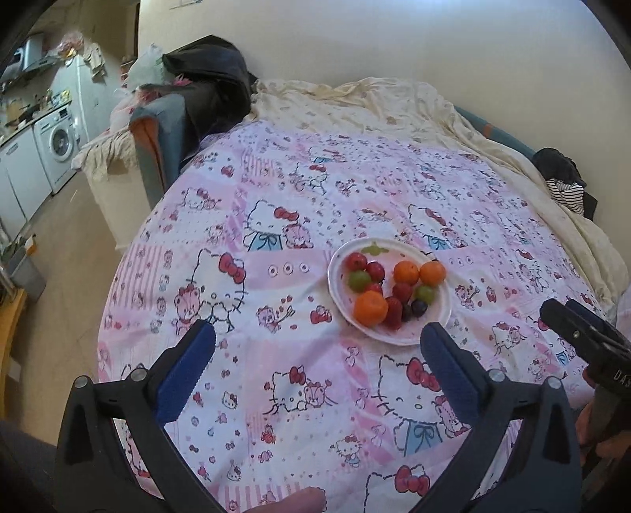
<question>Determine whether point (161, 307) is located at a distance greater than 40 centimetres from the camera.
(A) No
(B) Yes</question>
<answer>(A)</answer>
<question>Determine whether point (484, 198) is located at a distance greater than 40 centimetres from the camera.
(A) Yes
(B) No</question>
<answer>(A)</answer>
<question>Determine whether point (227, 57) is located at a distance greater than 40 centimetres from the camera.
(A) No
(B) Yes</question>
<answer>(B)</answer>
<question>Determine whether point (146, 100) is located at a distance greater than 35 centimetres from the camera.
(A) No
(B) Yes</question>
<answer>(B)</answer>
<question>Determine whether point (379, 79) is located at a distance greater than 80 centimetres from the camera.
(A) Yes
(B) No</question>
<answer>(A)</answer>
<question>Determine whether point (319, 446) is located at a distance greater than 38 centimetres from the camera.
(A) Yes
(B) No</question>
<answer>(B)</answer>
